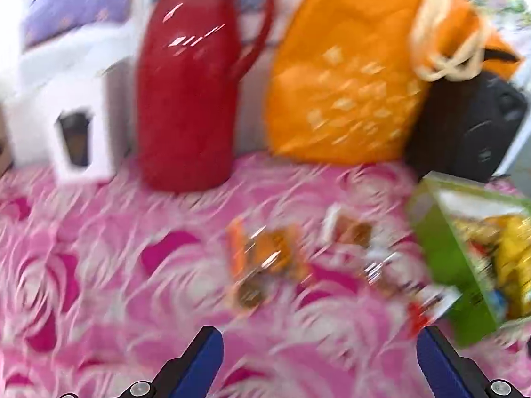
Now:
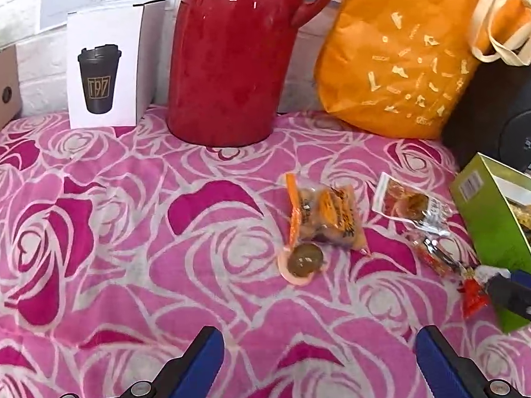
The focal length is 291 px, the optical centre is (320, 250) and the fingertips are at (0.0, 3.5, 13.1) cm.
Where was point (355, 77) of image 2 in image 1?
[298, 118]
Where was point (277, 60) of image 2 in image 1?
[225, 108]
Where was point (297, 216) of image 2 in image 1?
[242, 258]
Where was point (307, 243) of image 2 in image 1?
[251, 281]
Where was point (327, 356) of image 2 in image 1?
[268, 376]
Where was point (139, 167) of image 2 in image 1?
[115, 219]
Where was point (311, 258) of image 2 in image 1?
[256, 292]
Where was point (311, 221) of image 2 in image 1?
[252, 263]
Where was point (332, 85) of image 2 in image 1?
[278, 127]
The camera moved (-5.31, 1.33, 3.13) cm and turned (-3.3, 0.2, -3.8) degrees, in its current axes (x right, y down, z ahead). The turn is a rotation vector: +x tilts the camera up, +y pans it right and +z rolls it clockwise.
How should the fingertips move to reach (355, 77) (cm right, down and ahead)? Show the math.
Match in image 1: (298, 118)
Lens distortion: too large to triangulate
Estimated depth ≈ 27.3 cm
Right of the camera ≈ 3.8 cm
Down from the camera ≈ -18.7 cm
From the fingertips = (right, down, depth) - fingertips = (3.8, -18.7, 27.3) - (0.0, 3.5, 13.1) = (3.8, -22.2, 14.2) cm
Between the fingers? no
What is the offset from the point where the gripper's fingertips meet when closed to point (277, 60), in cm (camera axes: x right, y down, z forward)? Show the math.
Match in image 1: (225, 108)
Lens distortion: too large to triangulate
Estimated depth ≈ 24.9 cm
Right of the camera ≈ -4.3 cm
Down from the camera ≈ -19.5 cm
From the fingertips = (right, down, depth) - fingertips = (-4.3, -19.5, 24.9) - (0.0, 3.5, 13.1) = (-4.3, -23.0, 11.8) cm
Between the fingers? no
